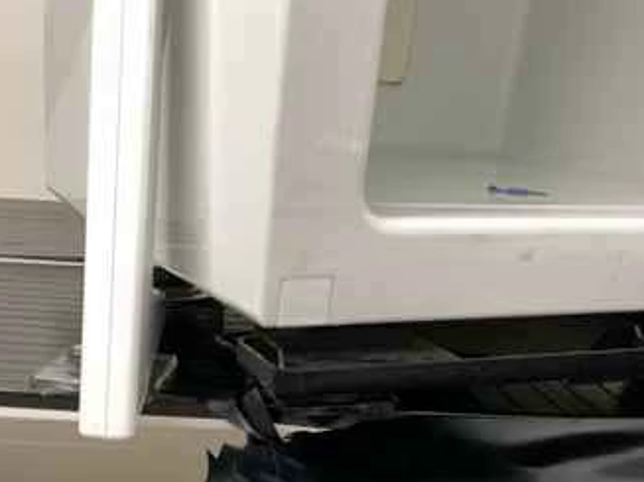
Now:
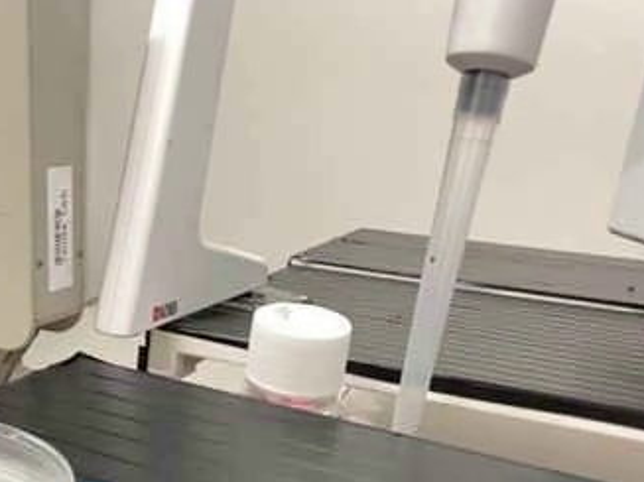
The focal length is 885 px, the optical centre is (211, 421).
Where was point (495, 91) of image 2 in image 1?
out of view
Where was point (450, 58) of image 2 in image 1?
out of view
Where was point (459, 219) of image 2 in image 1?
out of view
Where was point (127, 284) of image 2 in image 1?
out of view
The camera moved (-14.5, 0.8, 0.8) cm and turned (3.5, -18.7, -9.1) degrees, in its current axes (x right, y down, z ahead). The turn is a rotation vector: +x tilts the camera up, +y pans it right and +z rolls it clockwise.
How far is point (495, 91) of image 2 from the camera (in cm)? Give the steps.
In image 1: out of view, so can't triangulate
Depth ≈ 32.2 cm
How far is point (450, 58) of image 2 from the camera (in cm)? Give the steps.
In image 1: out of view, so can't triangulate
Depth ≈ 32.1 cm
